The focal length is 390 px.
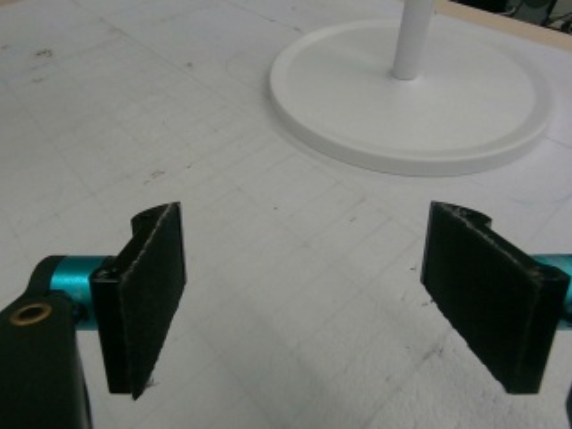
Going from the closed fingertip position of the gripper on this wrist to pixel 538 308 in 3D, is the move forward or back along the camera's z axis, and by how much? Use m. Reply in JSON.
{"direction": "back", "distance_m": 0.041}

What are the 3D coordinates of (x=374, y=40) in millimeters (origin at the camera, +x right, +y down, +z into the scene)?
(77, -154, 346)

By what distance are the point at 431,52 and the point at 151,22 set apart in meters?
0.290

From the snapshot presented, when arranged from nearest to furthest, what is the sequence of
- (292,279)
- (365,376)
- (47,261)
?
(47,261) < (365,376) < (292,279)

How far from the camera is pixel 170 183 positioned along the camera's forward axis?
0.241 metres

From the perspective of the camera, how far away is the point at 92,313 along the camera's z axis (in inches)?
2.81

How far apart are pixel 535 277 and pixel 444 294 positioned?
31 mm

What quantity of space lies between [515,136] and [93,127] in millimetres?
290

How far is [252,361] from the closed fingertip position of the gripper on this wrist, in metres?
0.079

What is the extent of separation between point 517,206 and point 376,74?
0.479 ft

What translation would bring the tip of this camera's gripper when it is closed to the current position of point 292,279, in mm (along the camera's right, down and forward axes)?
(1, 26, 80)

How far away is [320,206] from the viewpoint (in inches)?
8.90

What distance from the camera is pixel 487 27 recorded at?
1.258 feet

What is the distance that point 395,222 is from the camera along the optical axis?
21.7 cm

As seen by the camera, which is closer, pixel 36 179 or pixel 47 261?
pixel 47 261

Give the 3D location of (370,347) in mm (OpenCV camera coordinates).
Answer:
(36, 57, 169)

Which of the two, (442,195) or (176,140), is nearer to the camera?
(442,195)

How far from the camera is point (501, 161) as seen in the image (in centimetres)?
24.4

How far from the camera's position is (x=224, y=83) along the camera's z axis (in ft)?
1.058

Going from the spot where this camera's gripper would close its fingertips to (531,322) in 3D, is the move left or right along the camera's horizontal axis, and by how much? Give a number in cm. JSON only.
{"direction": "right", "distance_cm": 4.2}

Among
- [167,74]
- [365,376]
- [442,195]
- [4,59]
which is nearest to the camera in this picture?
[365,376]

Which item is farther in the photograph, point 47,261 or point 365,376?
point 365,376

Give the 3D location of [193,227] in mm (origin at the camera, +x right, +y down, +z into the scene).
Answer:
(-52, 8, 216)

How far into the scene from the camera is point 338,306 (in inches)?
7.19

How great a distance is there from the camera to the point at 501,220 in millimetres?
216

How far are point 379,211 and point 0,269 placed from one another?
0.209 m

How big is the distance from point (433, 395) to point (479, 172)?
0.471 ft
